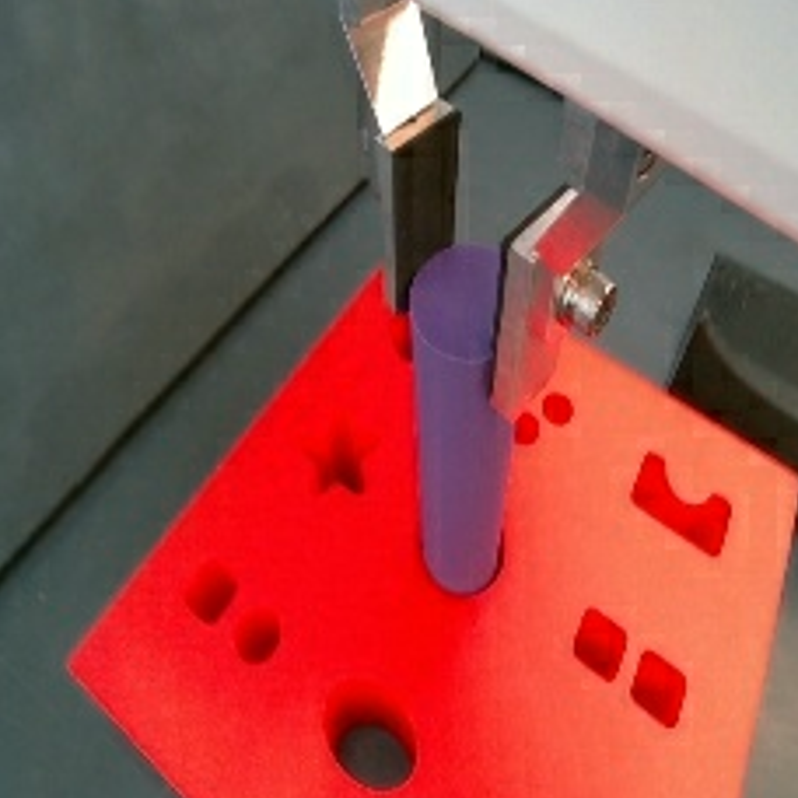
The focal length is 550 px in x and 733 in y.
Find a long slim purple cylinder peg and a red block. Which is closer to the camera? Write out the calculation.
Long slim purple cylinder peg: at (463, 442), depth ≈ 16.2 cm
Red block: at (589, 712), depth ≈ 20.3 cm
Compare the depths: 16.2 < 20.3
Closer to the camera: long slim purple cylinder peg
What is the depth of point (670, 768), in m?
0.20
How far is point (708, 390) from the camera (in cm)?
28.1
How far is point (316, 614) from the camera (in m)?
0.22
